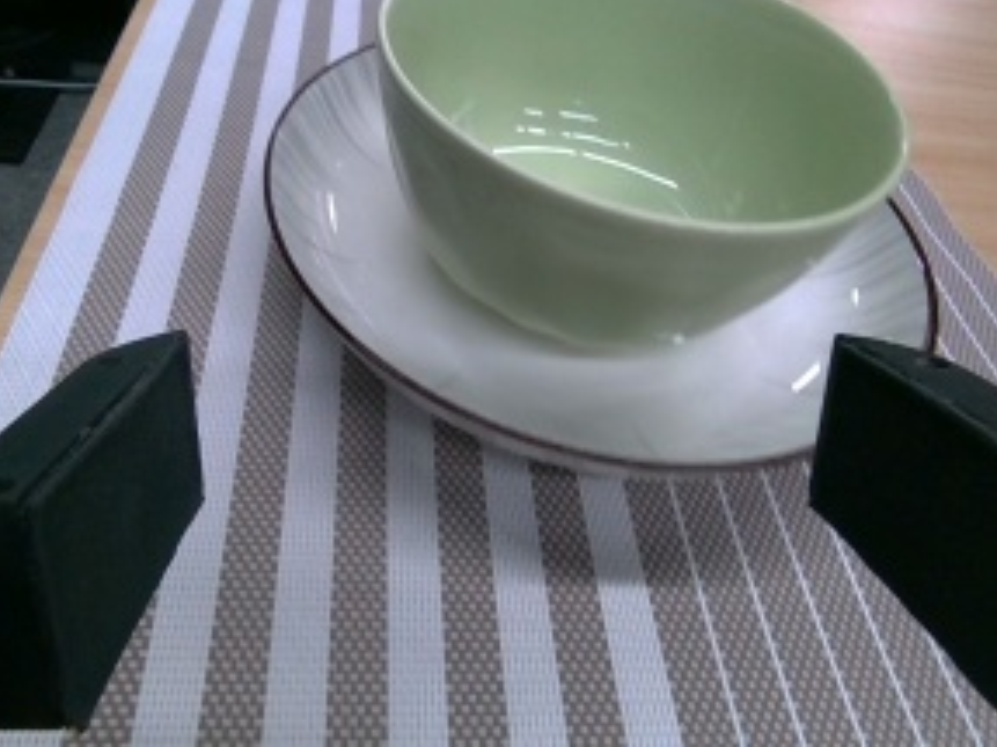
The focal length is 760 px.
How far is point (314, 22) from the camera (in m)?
0.307
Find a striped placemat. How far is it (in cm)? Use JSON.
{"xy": [429, 592], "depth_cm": 15.6}
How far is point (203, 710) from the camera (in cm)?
13.6
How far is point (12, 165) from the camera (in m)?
1.181
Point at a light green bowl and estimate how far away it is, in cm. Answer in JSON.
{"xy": [647, 130], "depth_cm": 23.0}
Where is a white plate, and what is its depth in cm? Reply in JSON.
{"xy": [703, 404], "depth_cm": 19.2}
